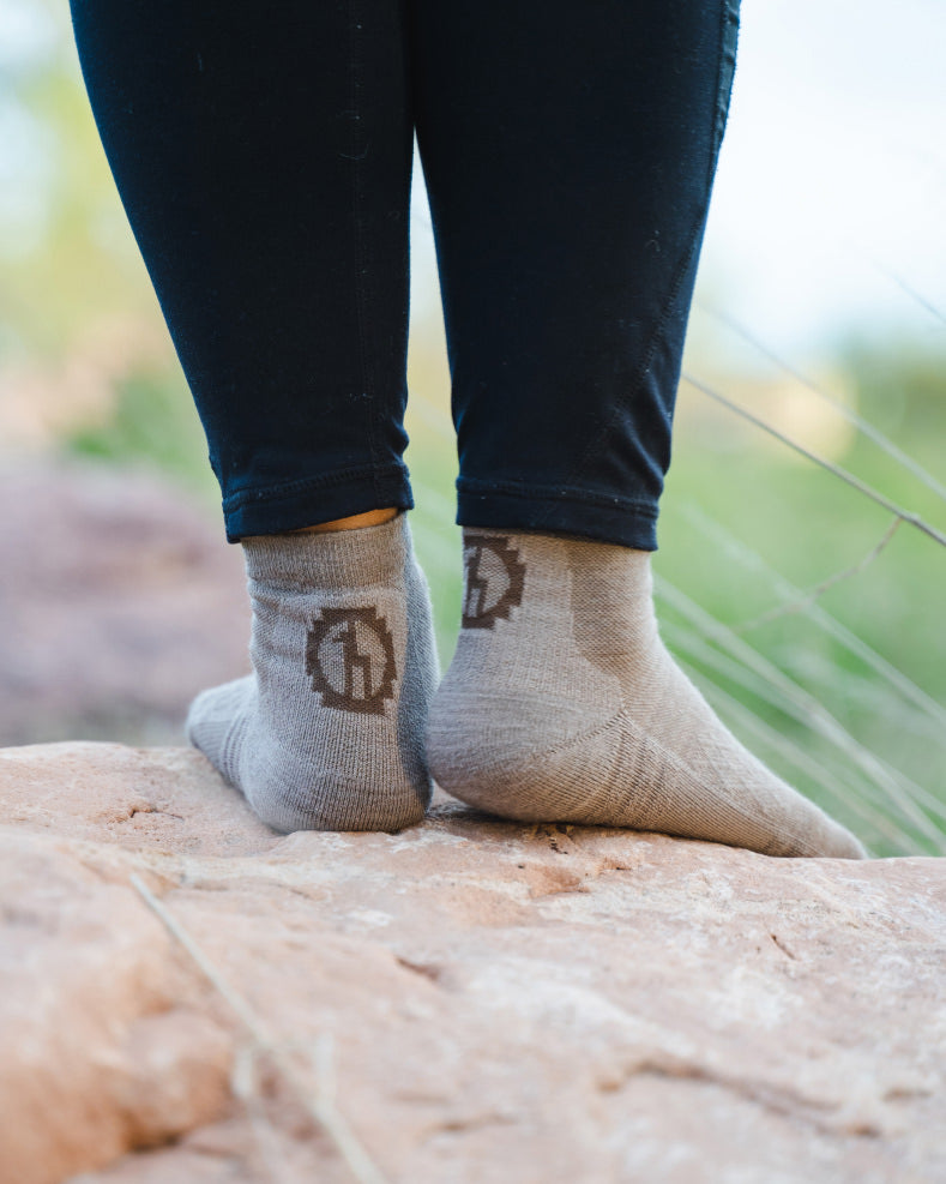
Input: Estimate the actual length of the sock cuff at (576, 560). Roughly is fine. Tell me briefly.
Output: close to 90mm
Input: In the real world, how long is the legging cuff at (558, 514)? Roughly is fine. Answer in a sentence.
Output: It's 89mm long.
